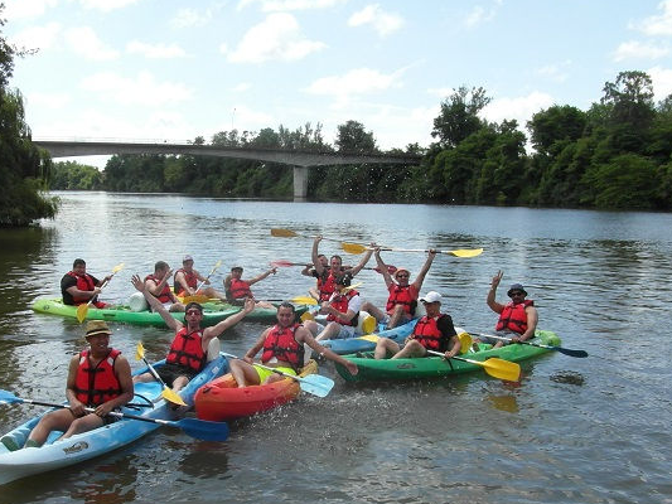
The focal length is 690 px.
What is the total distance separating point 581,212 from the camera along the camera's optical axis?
2317 inches

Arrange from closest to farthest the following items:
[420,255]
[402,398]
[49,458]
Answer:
[49,458] < [402,398] < [420,255]

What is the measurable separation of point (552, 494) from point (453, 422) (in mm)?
1820

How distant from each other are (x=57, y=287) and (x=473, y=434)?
12.4 meters

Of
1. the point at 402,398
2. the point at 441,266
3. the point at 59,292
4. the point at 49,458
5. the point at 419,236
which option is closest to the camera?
the point at 49,458

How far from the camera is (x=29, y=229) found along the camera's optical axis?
32945 mm

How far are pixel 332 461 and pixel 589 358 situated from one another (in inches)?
233

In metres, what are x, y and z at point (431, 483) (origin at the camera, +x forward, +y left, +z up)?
(6.16, -0.86, -2.08)

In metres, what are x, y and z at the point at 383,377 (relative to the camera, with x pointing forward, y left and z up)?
(9.08, -0.63, -1.66)

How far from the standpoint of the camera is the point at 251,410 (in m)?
7.43

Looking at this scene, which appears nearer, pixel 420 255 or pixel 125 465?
pixel 125 465

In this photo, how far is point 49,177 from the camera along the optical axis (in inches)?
1399

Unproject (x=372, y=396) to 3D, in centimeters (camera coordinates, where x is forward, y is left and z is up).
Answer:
(858, -45, -181)

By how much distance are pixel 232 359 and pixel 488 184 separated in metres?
74.1

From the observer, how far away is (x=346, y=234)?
37.2m

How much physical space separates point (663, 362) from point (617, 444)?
408 centimetres

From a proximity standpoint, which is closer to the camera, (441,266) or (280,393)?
(280,393)

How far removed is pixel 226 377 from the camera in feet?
25.2

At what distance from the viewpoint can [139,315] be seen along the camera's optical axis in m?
12.4

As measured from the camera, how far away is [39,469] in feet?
18.8

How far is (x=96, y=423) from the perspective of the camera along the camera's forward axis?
6372 mm

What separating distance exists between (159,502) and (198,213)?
175 ft

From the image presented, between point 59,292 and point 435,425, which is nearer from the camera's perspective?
point 435,425
